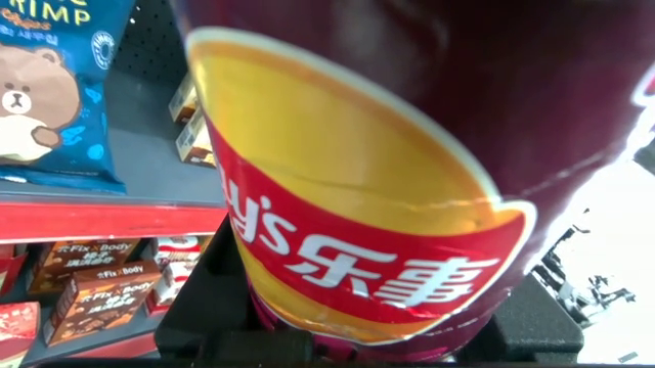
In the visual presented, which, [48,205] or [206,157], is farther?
[206,157]

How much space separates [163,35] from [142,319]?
0.534m

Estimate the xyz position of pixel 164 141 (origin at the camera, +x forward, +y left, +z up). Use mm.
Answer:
(464, 218, 51)

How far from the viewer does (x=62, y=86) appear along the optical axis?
0.908 feet

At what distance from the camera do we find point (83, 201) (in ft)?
1.074

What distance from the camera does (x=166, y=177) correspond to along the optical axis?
0.423 metres

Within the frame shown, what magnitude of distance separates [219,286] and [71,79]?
0.956 feet

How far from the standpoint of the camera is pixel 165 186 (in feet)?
1.348

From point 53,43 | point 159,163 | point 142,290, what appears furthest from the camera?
point 142,290

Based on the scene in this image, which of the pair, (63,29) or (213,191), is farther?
(213,191)

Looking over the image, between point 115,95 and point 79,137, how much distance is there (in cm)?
19.4

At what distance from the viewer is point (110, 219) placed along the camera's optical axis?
1.140 feet

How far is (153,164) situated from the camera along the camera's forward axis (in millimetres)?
424

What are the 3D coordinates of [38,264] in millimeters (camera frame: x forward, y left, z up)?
(506, 427, -129)

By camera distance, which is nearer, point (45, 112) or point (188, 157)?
point (45, 112)

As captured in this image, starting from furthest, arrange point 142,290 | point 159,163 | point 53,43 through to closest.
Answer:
point 142,290, point 159,163, point 53,43

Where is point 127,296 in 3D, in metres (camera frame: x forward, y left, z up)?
(0.566, 0.329, -0.199)

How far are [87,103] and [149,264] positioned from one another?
1.156ft

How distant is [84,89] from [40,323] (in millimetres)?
388

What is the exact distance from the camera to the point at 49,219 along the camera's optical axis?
30.7cm

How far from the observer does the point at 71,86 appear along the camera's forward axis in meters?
0.281

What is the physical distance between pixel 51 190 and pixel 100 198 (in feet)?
0.133

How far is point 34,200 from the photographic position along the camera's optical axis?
297 mm
